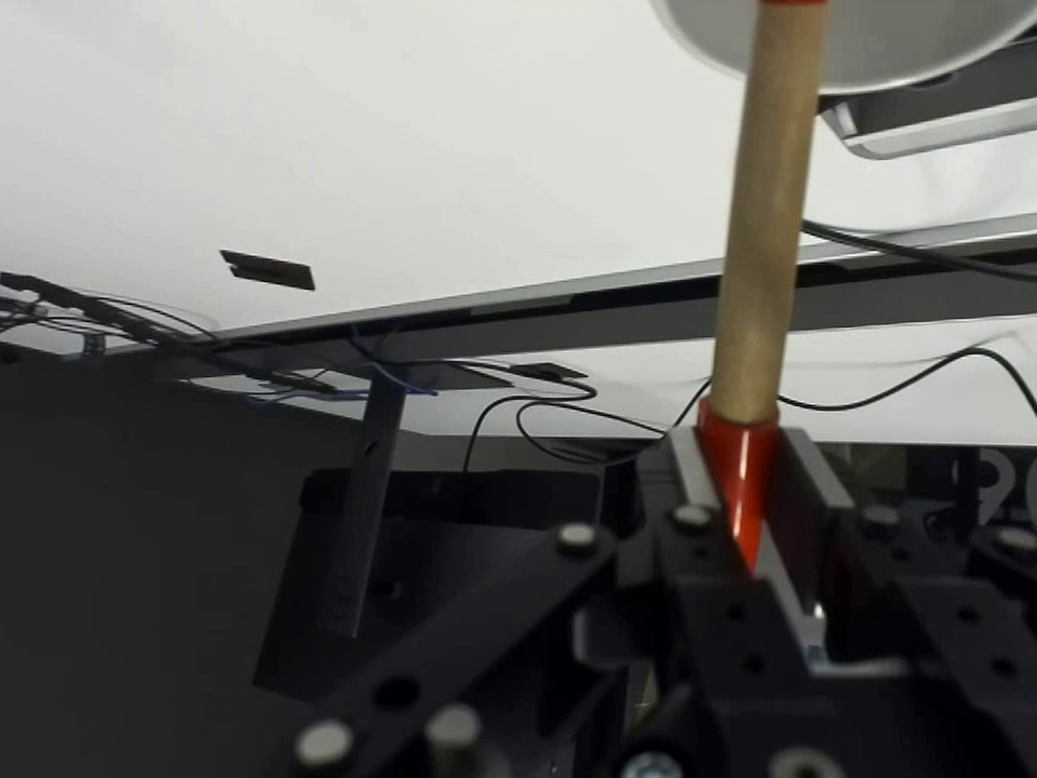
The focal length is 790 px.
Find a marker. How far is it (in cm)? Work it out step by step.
Location: (765, 227)
Endpoints: (721, 276), (794, 285)
Size in the image = √((794 - 721)² + (285 - 276)²) = 74 px
True size ≈ 1.4 cm
Depth = focal length · true size / size in the image = 790 · 1.4 / 74 = 14.9 cm
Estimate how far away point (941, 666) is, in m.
0.090
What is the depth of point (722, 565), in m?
0.113
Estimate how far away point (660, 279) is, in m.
0.620
